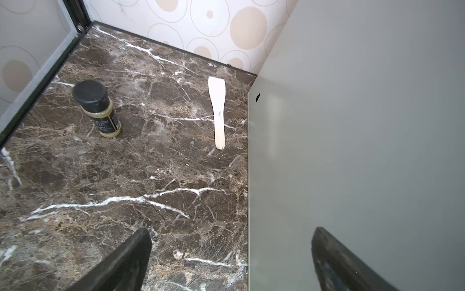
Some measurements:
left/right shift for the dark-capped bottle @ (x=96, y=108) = left 20 centimeters
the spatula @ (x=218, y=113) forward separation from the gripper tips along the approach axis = 35 centimeters
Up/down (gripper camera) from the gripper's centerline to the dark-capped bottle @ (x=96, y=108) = up
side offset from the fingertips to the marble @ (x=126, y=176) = left 19 centimeters
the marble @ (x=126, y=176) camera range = 30 centimeters
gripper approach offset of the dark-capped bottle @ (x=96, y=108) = 18 centimeters
